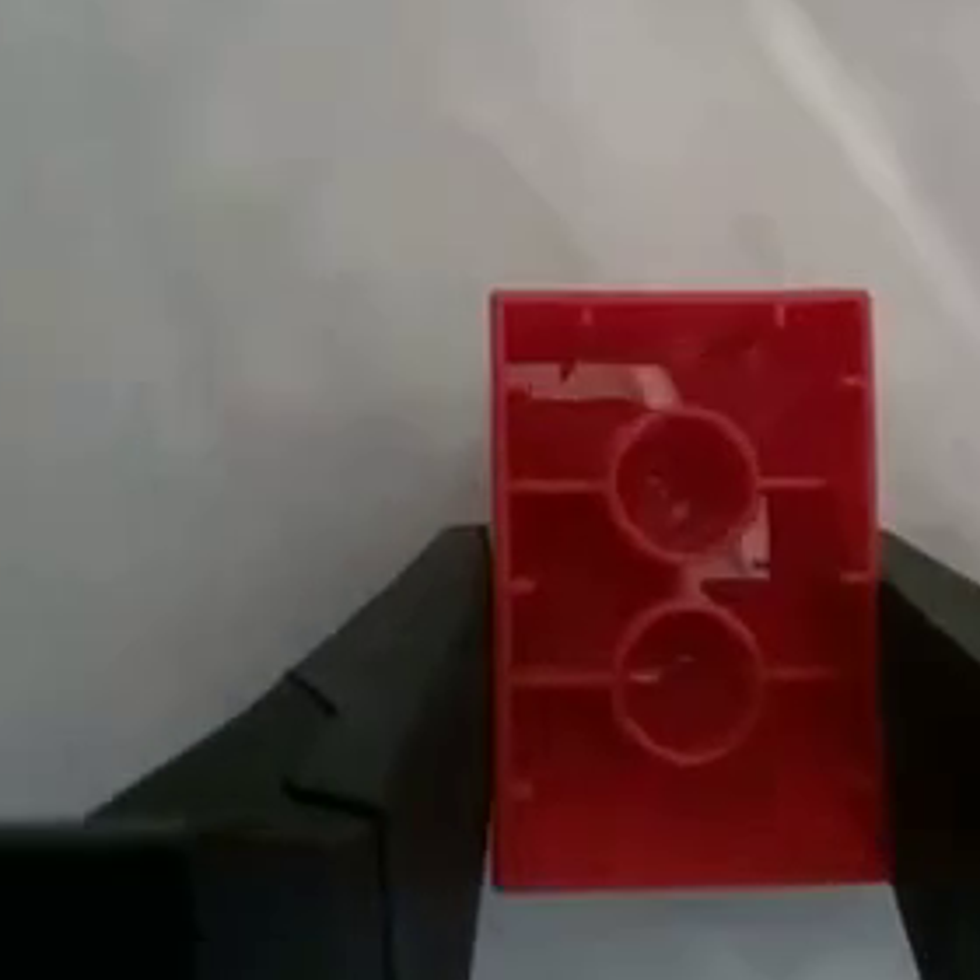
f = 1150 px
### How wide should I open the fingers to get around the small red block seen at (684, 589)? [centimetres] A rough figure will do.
3 cm wide.

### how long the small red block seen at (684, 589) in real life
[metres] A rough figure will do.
I'd say 0.05 m.

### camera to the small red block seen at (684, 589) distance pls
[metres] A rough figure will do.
I'd say 0.10 m.

